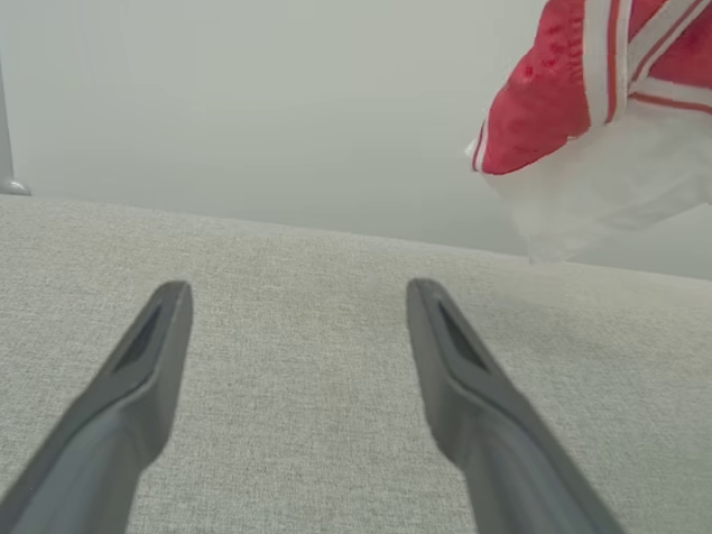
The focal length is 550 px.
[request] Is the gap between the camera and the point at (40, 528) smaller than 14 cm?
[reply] yes
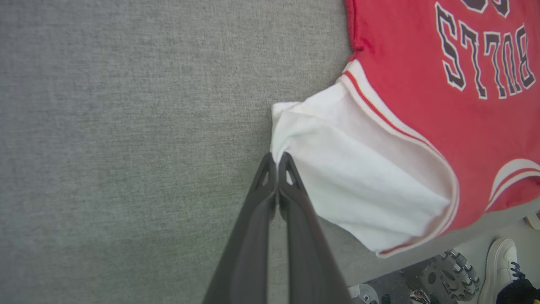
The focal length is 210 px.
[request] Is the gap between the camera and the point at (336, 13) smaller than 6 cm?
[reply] no
